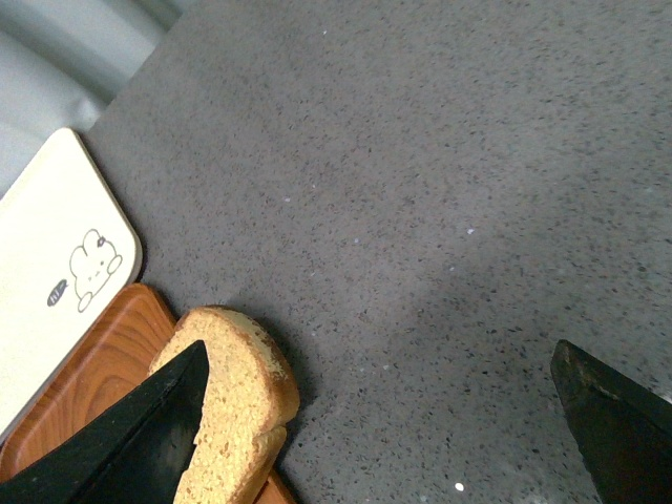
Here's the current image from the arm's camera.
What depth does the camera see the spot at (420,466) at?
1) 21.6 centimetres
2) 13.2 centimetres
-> 1
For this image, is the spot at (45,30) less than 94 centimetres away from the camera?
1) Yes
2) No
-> 1
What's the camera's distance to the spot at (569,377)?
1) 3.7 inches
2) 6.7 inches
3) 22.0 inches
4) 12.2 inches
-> 1
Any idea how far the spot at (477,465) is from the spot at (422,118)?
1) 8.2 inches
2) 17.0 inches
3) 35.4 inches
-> 1
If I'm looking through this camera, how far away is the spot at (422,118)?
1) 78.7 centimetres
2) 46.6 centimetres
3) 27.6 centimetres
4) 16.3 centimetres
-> 3
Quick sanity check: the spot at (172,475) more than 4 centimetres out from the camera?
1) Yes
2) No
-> 1
